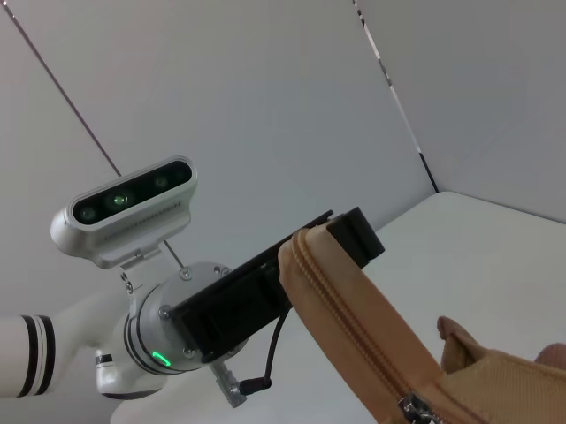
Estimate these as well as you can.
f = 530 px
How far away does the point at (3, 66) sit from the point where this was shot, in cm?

~66.3 centimeters

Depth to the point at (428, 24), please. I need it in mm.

~666 millimeters

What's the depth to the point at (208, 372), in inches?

~28.6 inches

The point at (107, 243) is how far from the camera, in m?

~0.326 meters

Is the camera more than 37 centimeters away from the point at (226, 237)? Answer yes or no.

yes

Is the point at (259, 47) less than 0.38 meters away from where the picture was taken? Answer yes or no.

no

